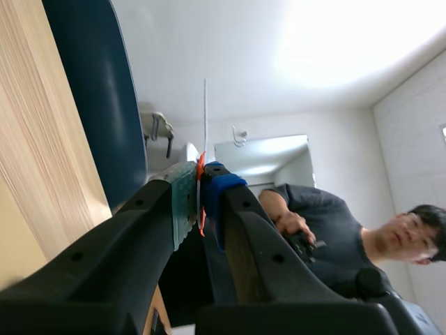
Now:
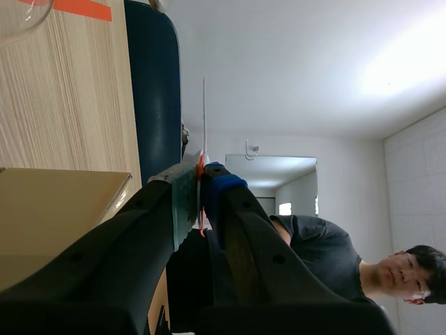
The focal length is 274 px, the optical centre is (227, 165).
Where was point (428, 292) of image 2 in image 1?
[436, 250]
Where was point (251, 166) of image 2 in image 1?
[242, 153]
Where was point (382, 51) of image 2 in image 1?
[355, 10]
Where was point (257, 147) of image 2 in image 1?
[245, 132]
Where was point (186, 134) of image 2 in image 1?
[169, 129]
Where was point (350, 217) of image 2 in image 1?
[349, 189]
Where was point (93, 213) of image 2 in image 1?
out of view
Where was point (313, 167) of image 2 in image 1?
[306, 145]
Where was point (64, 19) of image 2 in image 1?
out of view
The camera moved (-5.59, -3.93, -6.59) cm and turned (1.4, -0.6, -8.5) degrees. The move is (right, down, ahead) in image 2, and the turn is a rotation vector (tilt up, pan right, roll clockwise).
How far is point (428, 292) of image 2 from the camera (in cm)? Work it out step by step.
In image 1: (436, 250)
Lens distortion: too large to triangulate
Estimated depth: about 81.1 cm
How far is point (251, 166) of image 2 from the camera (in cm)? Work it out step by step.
In image 1: (242, 153)
Lens distortion: small
Corrected for the turn = (242, 153) rotated by (-1.4, 0.6, 8.5) degrees = (246, 162)
Disparity in x = 246 - 251 = -5 px, too small to triangulate
Estimated depth: about 287.2 cm
